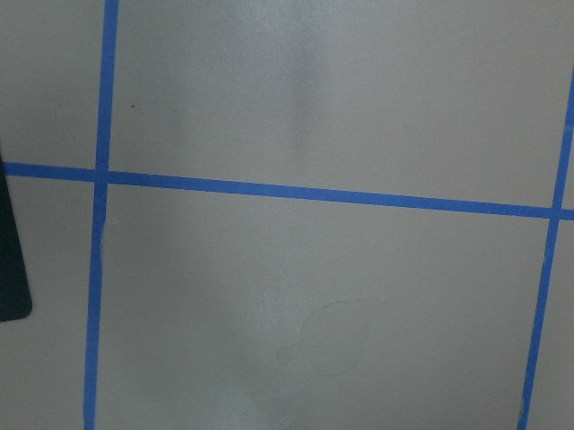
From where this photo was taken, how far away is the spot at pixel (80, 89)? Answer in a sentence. The camera sees the spot at pixel (80, 89) at a depth of 33 cm.
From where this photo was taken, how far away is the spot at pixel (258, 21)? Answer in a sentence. The camera sees the spot at pixel (258, 21) at a depth of 34 cm.
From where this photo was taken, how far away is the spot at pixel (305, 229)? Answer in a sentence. The camera sees the spot at pixel (305, 229) at a depth of 36 cm.
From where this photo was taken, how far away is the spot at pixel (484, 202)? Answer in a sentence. The camera sees the spot at pixel (484, 202) at a depth of 38 cm.
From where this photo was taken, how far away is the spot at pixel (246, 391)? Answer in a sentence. The camera sees the spot at pixel (246, 391) at a depth of 37 cm.
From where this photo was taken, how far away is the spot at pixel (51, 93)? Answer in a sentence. The camera sees the spot at pixel (51, 93) at a depth of 32 cm.
